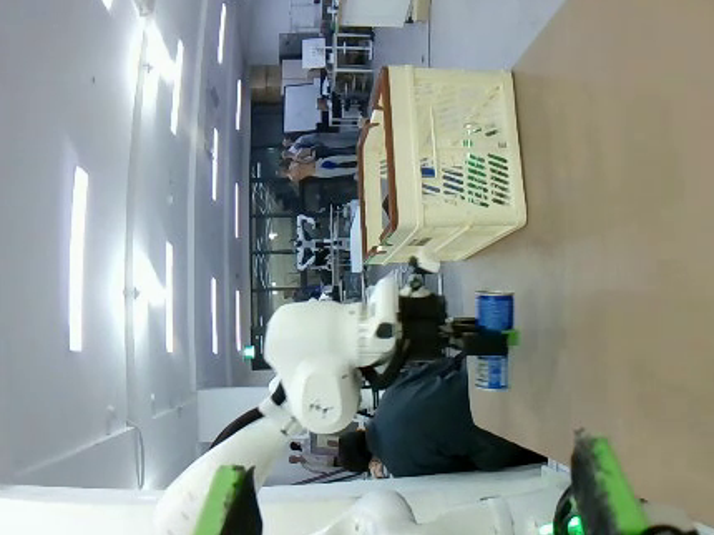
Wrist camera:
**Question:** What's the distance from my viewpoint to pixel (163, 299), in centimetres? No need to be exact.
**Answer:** 437 centimetres.

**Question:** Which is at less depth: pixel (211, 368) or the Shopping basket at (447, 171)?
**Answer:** The Shopping basket at (447, 171).

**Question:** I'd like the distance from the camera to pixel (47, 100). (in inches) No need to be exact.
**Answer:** 109 inches.

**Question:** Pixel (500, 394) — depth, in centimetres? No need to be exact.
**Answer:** 101 centimetres.

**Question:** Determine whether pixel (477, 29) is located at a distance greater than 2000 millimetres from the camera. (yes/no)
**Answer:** Yes.

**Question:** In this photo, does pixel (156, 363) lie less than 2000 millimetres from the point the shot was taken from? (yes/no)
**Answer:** No.

